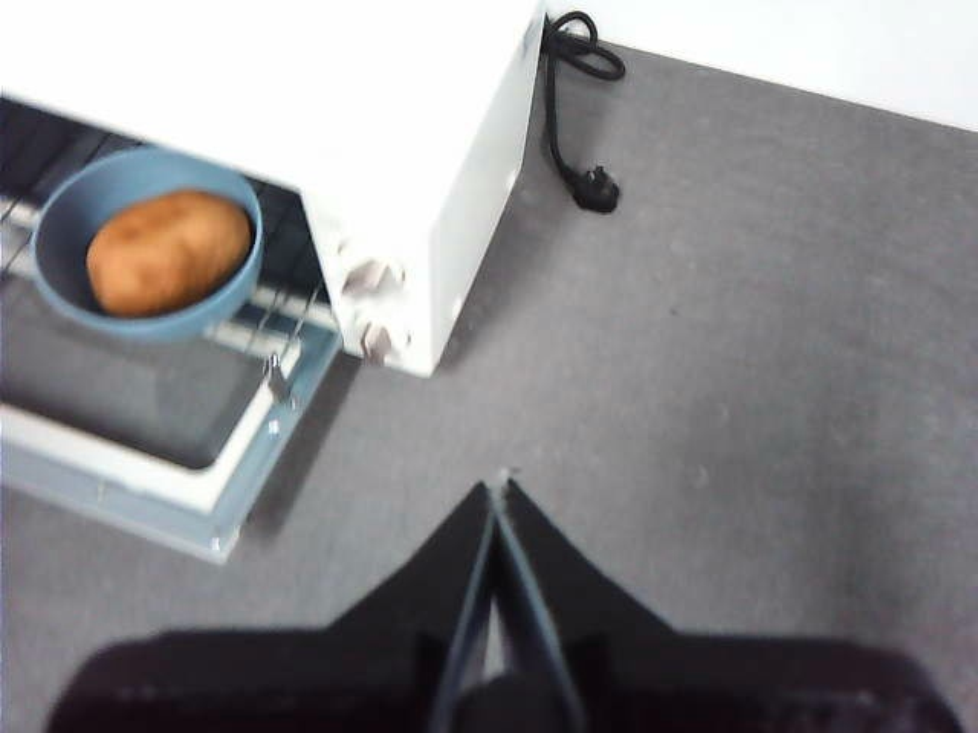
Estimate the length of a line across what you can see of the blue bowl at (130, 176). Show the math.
Actual size ≈ 12.1 cm
Edge pixels: (40, 218), (256, 272)
Apparent size = sqrt((256 - 40)^2 + (272 - 218)^2) = 223 px
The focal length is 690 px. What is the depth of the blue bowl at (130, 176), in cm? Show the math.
Distance = focal length * actual size / apparent size = 690 * 12.1 / 223 = 37.4 cm
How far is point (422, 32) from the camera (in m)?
0.373
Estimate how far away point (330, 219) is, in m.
0.342
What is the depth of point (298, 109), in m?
0.340
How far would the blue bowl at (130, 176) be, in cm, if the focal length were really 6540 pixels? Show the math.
Distance = focal length * actual size / apparent size = 6540 * 12.1 / 223 = 354.9 cm
